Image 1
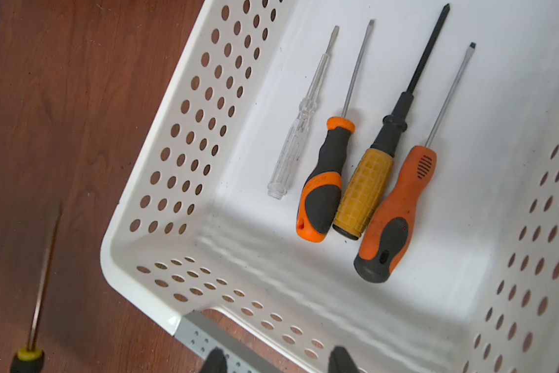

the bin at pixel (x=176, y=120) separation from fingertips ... 14.9 cm
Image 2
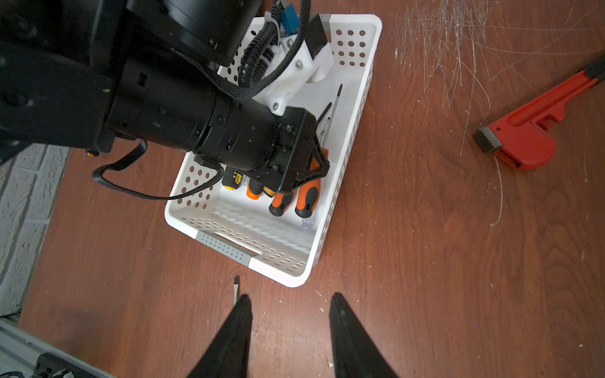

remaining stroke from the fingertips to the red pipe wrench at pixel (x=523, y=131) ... 16.4 cm
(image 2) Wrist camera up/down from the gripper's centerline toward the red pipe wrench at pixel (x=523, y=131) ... up
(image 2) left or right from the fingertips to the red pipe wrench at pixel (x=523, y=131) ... right
